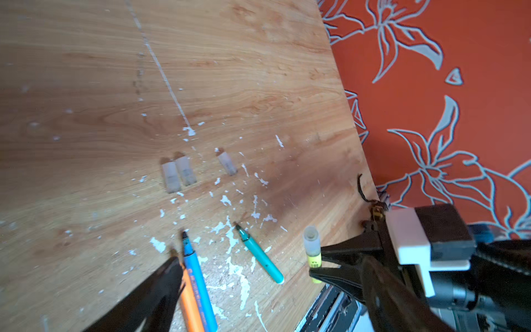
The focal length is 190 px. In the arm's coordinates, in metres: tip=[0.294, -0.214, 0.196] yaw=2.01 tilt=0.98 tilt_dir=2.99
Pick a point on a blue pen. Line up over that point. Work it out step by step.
Blue pen: at (190, 256)
Where the gripper would land: (173, 240)
Offset right in the image ≈ 0.018 m
Offset up in the image ≈ -0.017 m
Image right, in the arm's axes = (cos(yaw), sin(yaw)) = (cos(2.01), sin(2.01)) = (-0.425, 0.905)
Image up, in the arm's axes = (-sin(yaw), cos(yaw)) = (-0.905, -0.425)
Move = offset right × image right + offset up × image up = 0.018 × (-0.425, 0.905) + (-0.017) × (-0.905, -0.425) = (0.008, 0.024) m
Target = tip + move = (0.294, -0.214) + (0.008, 0.024) = (0.302, -0.190) m
Distance to move = √(0.008² + 0.024²) = 0.025 m
Lined up before moving (within 0.02 m)? 0.025 ≥ 0.02, so no
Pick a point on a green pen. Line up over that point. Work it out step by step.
Green pen: at (249, 242)
Where the gripper would land: (173, 240)
Offset right in the image ≈ 0.104 m
Offset up in the image ≈ -0.008 m
Image right, in the arm's axes = (cos(yaw), sin(yaw)) = (cos(2.01), sin(2.01)) = (-0.425, 0.905)
Image up, in the arm's axes = (-sin(yaw), cos(yaw)) = (-0.905, -0.425)
Move = offset right × image right + offset up × image up = 0.104 × (-0.425, 0.905) + (-0.008) × (-0.905, -0.425) = (-0.037, 0.098) m
Target = tip + move = (0.294, -0.214) + (-0.037, 0.098) = (0.257, -0.116) m
Distance to move = √((-0.037)² + 0.098²) = 0.105 m
Lined up before moving (within 0.02 m)? 0.105 ≥ 0.02, so no
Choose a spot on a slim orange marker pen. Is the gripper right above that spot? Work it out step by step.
Slim orange marker pen: at (189, 305)
Where the gripper would land: (173, 240)
Offset right in the image ≈ 0.022 m
Offset up in the image ≈ -0.066 m
Image right, in the arm's axes = (cos(yaw), sin(yaw)) = (cos(2.01), sin(2.01)) = (-0.425, 0.905)
Image up, in the arm's axes = (-sin(yaw), cos(yaw)) = (-0.905, -0.425)
Move = offset right × image right + offset up × image up = 0.022 × (-0.425, 0.905) + (-0.066) × (-0.905, -0.425) = (0.050, 0.048) m
Target = tip + move = (0.294, -0.214) + (0.050, 0.048) = (0.344, -0.166) m
Distance to move = √(0.050² + 0.048²) = 0.069 m
Lined up (within 0.02 m)? 0.069 ≥ 0.02, so no
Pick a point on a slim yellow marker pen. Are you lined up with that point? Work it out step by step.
Slim yellow marker pen: at (310, 236)
Where the gripper would land: (173, 240)
Offset right in the image ≈ 0.084 m
Offset up in the image ≈ 0.007 m
Image right, in the arm's axes = (cos(yaw), sin(yaw)) = (cos(2.01), sin(2.01)) = (-0.425, 0.905)
Image up, in the arm's axes = (-sin(yaw), cos(yaw)) = (-0.905, -0.425)
Move = offset right × image right + offset up × image up = 0.084 × (-0.425, 0.905) + 0.007 × (-0.905, -0.425) = (-0.042, 0.073) m
Target = tip + move = (0.294, -0.214) + (-0.042, 0.073) = (0.252, -0.141) m
Distance to move = √((-0.042)² + 0.073²) = 0.084 m
Lined up (within 0.02 m)? 0.084 ≥ 0.02, so no
